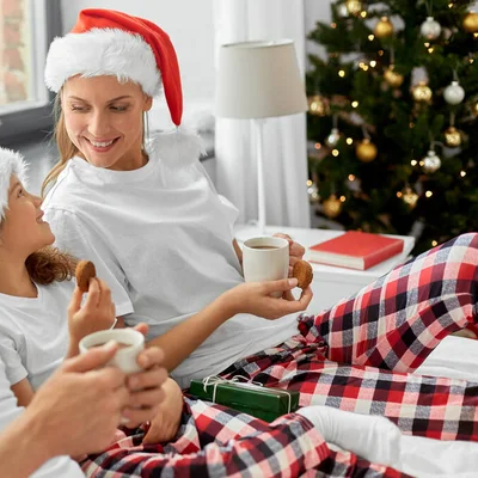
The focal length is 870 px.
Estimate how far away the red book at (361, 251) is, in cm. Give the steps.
Opposite edges: (307, 256), (404, 243)
Physical size ≈ 29.8 cm
Size in the image = √((404 - 307)² + (256 - 243)²) = 98 px
Depth = focal length × physical size / size in the image = 870 × 29.8 / 98 = 264.6 cm
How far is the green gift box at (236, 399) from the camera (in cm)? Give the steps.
Opposite edges: (187, 389), (295, 410)
Physical size ≈ 20.7 cm
Size in the image = √((295 - 187)² + (410 - 389)²) = 110 px
Depth = focal length × physical size / size in the image = 870 × 20.7 / 110 = 163.7 cm
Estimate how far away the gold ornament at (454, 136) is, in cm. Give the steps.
Opposite edges: (453, 126), (453, 147)
Physical size ≈ 7.6 cm
Size in the image = 147 - 126 = 21 px
Depth = focal length × physical size / size in the image = 870 × 7.6 / 21 = 314.9 cm
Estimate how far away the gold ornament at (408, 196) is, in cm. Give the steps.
Opposite edges: (402, 191), (416, 204)
Physical size ≈ 7.5 cm
Size in the image = √((416 - 402)² + (204 - 191)²) = 19 px
Depth = focal length × physical size / size in the image = 870 × 7.5 / 19 = 343.4 cm
